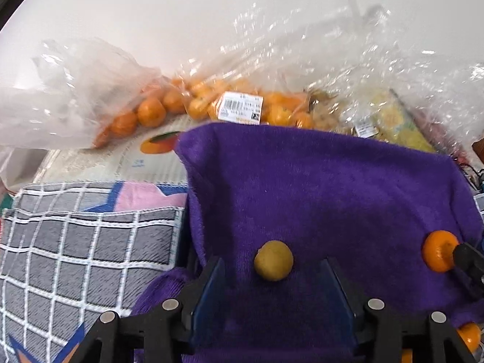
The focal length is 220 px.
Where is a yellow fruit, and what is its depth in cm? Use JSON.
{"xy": [273, 260], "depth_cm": 14.6}
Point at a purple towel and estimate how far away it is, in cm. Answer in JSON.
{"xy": [324, 199], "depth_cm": 21.1}
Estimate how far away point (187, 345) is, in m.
0.06
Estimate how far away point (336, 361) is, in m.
0.10
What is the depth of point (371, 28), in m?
0.22
